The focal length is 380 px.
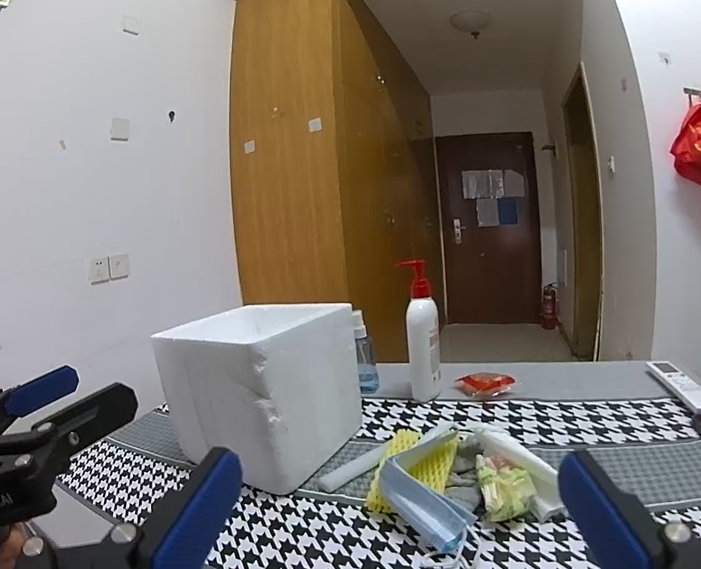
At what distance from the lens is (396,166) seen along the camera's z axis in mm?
2440

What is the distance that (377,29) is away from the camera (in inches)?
85.49

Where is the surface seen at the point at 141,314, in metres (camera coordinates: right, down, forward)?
(-0.804, 0.083, 1.300)

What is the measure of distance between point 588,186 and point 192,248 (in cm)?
259.2

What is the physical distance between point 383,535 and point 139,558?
26.3 centimetres

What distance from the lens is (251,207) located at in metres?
1.789

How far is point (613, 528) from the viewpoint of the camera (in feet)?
0.188

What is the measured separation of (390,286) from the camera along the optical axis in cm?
223.8

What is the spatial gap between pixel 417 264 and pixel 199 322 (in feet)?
0.982

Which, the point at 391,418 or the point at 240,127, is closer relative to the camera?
the point at 391,418

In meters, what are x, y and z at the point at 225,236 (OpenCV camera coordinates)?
(-0.608, -0.243, 1.787)

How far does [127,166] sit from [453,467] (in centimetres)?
147.2

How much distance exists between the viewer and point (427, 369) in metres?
0.510

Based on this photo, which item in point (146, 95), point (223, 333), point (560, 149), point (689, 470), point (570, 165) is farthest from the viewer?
point (560, 149)

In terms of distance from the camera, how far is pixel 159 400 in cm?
132.3

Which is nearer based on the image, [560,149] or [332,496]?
[332,496]

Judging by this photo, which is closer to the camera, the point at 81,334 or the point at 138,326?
the point at 81,334

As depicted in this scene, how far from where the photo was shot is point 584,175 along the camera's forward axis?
2.352 m

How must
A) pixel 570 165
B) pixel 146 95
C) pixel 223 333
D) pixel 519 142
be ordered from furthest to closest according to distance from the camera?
pixel 519 142
pixel 570 165
pixel 146 95
pixel 223 333

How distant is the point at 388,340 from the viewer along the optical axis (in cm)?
216.3

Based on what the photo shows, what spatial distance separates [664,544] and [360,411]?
43.2cm

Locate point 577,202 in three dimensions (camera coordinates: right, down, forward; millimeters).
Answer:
(1636, -665, 2420)

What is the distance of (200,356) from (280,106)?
1.622 m
